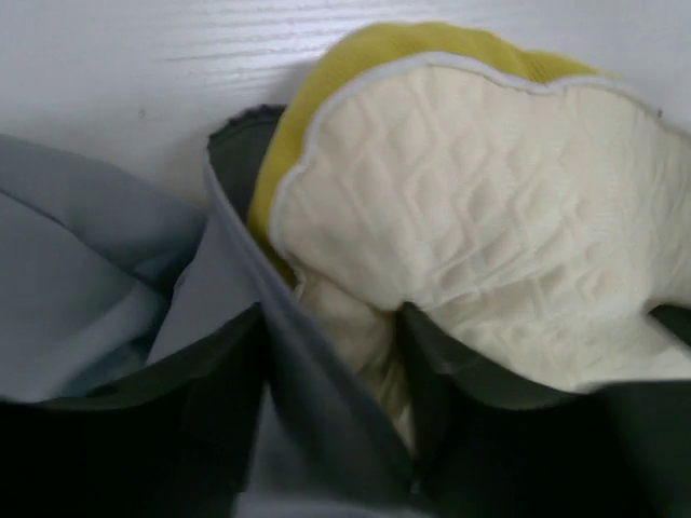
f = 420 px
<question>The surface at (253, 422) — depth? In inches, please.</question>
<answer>4.7 inches</answer>
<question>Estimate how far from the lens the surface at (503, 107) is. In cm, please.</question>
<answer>11.4 centimeters</answer>
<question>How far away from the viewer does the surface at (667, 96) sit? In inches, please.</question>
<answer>9.1 inches</answer>
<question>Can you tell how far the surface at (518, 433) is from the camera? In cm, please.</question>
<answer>4.7 centimeters</answer>
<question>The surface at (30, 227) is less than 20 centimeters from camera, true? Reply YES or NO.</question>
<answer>YES</answer>
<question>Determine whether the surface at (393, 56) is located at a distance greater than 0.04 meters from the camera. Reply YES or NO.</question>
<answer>YES</answer>
